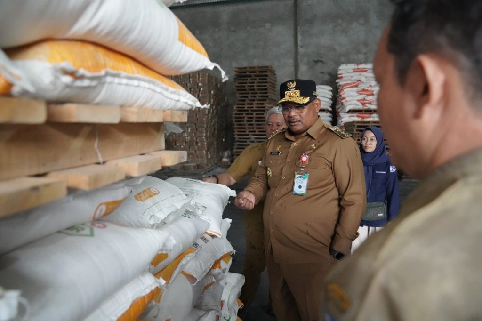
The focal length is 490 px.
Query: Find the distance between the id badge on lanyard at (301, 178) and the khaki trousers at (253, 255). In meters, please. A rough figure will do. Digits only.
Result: 0.6
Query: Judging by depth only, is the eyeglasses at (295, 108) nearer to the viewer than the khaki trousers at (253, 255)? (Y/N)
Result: Y
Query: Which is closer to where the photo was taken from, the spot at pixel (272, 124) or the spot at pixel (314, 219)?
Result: spot at pixel (314, 219)
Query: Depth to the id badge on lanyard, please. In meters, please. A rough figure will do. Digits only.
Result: 2.0
